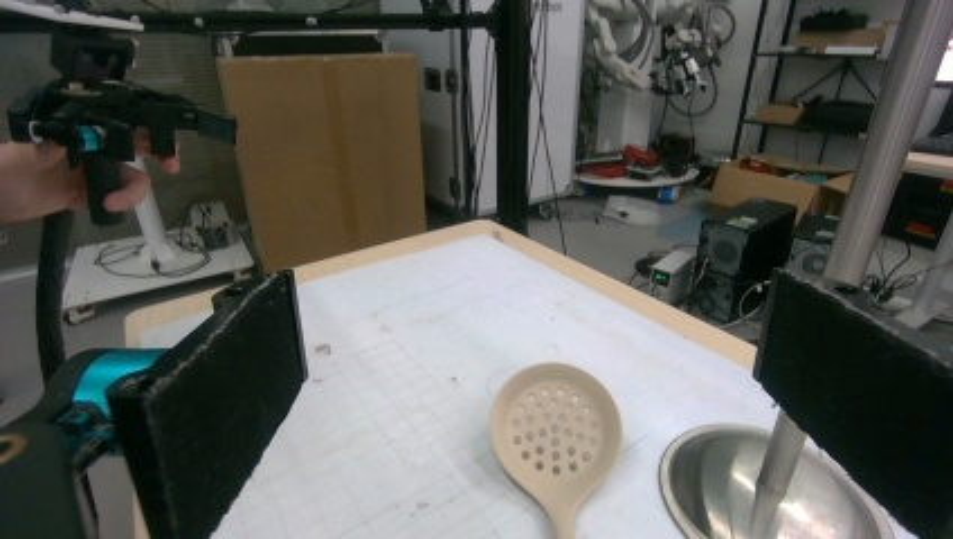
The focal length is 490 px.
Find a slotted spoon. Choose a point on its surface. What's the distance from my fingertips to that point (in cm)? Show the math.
Where the fingertips would meet: pixel (514, 297), depth ≈ 11.2 cm
Slotted spoon: pixel (554, 421), depth ≈ 38.8 cm
Forward = object depth - fingertip depth = 38.8 - 11.2 = 27.6 cm
Right of the fingertips ≈ 5.3 cm
Down from the fingertips ≈ 11.5 cm
Total distance = √(forward² + right² + down²) = √(27.6² + 5.3² + 11.5²) = 30.4 cm
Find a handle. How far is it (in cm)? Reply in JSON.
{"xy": [106, 178], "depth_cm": 39.6}
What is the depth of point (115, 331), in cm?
172.6
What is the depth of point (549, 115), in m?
2.566
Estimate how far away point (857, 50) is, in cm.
238.4
